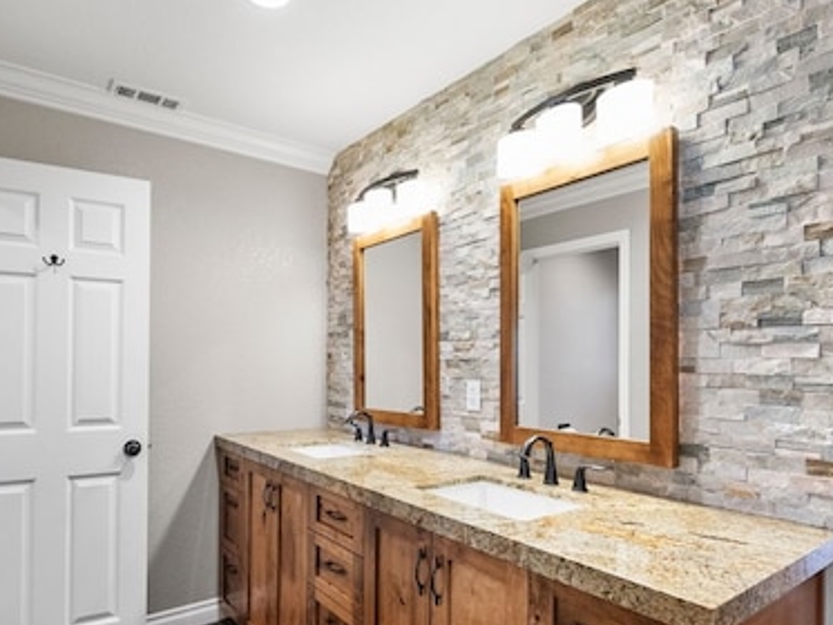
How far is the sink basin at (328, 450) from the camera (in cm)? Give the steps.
Endpoints: (293, 451), (373, 446)
True size: about 36.4 cm
Apparent size = sqrt((373 - 293)^2 + (451 - 446)^2) = 80 px
Focal length: about 590 px
Depth = focal length * true size / apparent size = 590 * 36.4 / 80 = 268.4 cm
